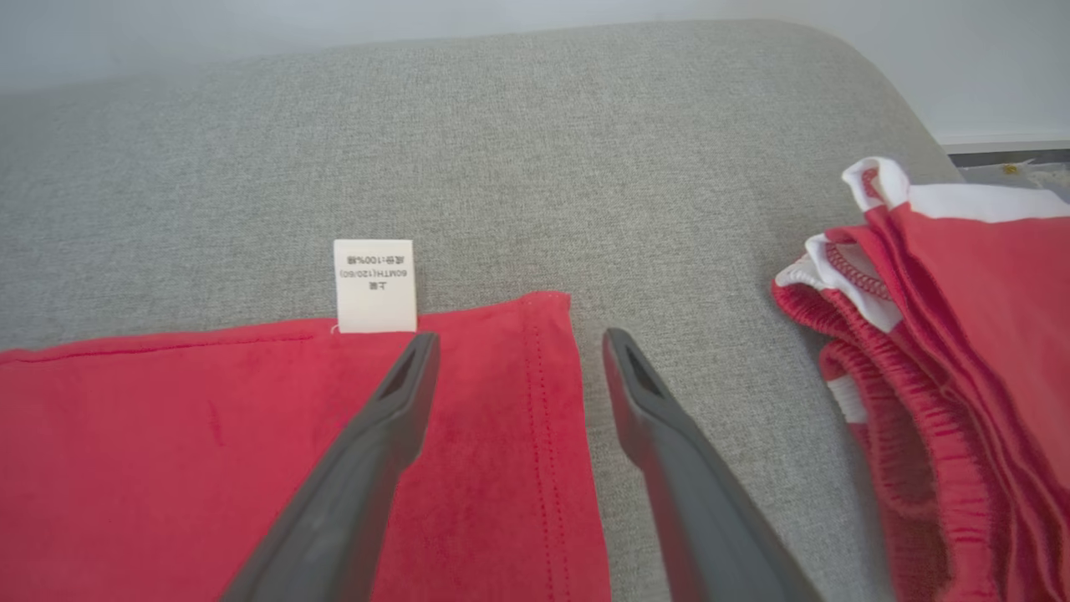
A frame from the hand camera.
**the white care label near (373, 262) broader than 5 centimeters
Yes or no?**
No

